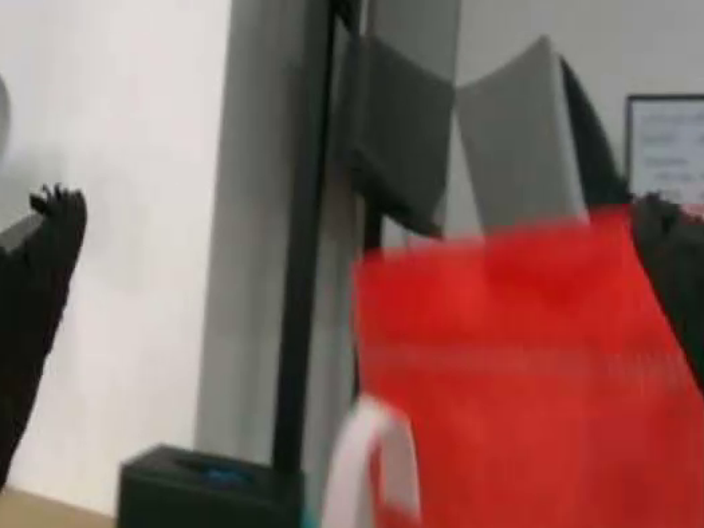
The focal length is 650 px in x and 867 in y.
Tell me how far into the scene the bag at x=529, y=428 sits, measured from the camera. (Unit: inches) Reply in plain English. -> In this image, the depth of the bag at x=529, y=428 is roughly 5.8 inches.
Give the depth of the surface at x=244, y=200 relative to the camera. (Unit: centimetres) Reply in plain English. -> The distance between the lens and the surface at x=244, y=200 is 97.7 centimetres.
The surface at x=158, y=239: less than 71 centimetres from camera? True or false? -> False
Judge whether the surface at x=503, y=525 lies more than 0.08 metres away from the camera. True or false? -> True
